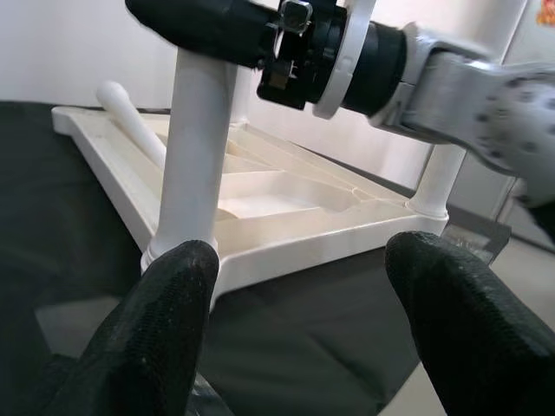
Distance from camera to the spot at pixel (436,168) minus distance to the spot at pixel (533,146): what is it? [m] How much farther the spot at pixel (436,168) is than the spot at pixel (533,146) from the camera: 0.278 m.
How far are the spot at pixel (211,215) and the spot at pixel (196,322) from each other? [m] The 3D distance between the spot at pixel (211,215) and the spot at pixel (196,322) comes to 0.184 m.
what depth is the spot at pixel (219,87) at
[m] The spot at pixel (219,87) sits 0.216 m from the camera.
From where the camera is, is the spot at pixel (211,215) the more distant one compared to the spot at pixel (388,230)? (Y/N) N
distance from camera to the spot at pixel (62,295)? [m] Measured from the camera, the spot at pixel (62,295) is 0.248 m away.
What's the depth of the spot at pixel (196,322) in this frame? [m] In this image, the depth of the spot at pixel (196,322) is roughly 0.081 m.
